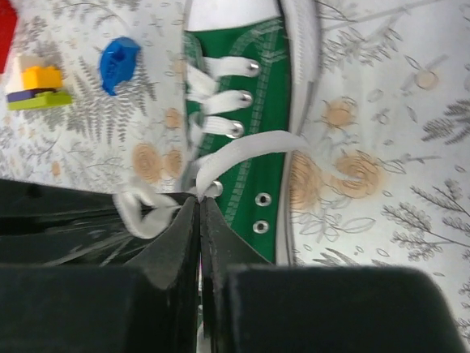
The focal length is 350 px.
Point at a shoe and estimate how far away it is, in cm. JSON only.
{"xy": [250, 36], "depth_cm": 19.0}
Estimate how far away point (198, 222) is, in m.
0.114
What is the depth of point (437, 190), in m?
0.186
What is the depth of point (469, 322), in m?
0.188
